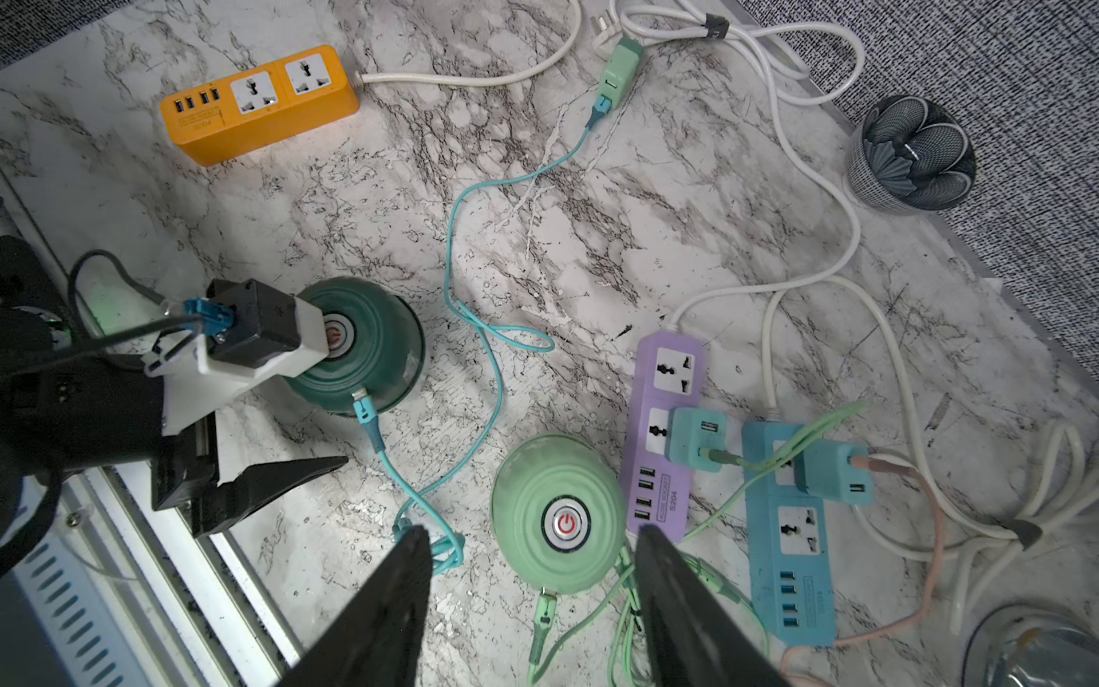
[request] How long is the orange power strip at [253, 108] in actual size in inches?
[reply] 6.3 in end to end.
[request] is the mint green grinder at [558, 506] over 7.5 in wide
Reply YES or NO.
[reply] NO
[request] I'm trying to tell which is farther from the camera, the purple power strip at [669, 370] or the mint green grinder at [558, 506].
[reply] I think the purple power strip.
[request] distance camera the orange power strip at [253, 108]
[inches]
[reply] 13.9 in, roughly.
